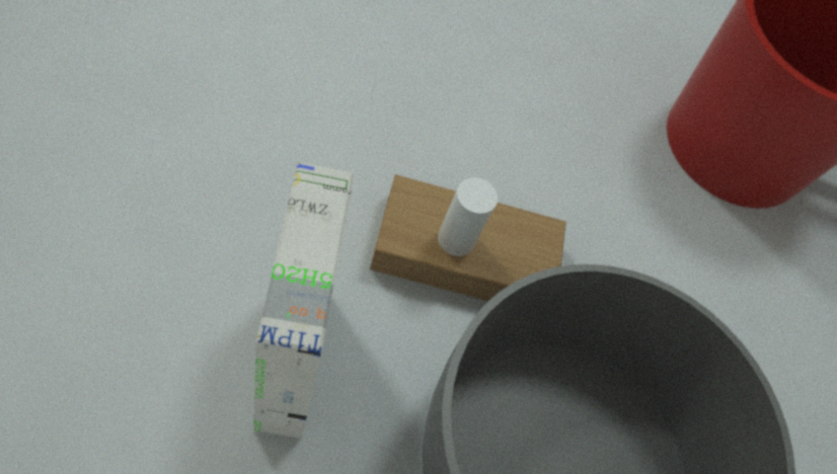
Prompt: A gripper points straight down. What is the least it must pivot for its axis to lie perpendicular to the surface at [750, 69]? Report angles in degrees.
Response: about 86 degrees

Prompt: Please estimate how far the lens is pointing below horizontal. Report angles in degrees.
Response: about 59 degrees

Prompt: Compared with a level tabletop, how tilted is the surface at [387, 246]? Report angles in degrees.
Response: about 1 degree

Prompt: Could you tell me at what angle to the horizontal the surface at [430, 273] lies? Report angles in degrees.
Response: about 90 degrees

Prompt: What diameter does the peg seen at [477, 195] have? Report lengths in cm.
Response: about 1.4cm

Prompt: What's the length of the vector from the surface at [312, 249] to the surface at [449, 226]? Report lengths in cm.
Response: about 8.1cm

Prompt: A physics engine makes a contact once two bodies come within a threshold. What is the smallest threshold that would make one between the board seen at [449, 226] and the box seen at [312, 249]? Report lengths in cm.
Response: about 1.8cm

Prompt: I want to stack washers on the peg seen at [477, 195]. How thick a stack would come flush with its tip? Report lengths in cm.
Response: about 3.1cm

